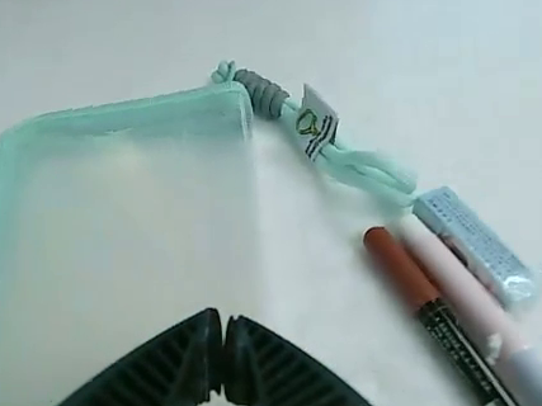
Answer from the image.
the point at x=383, y=374 depth (from camera) ... 229 mm
the point at x=178, y=354 camera distance ... 117 mm
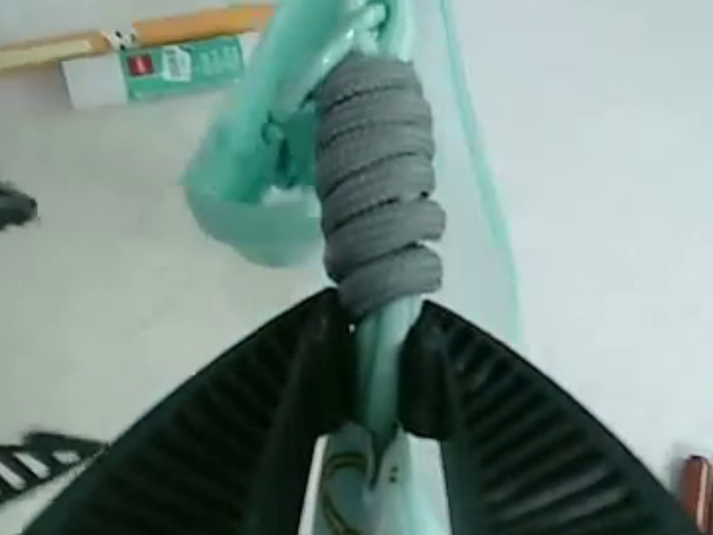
the point at x=283, y=285 depth (from camera) ... 369 mm
the point at x=182, y=261 camera distance ... 364 mm
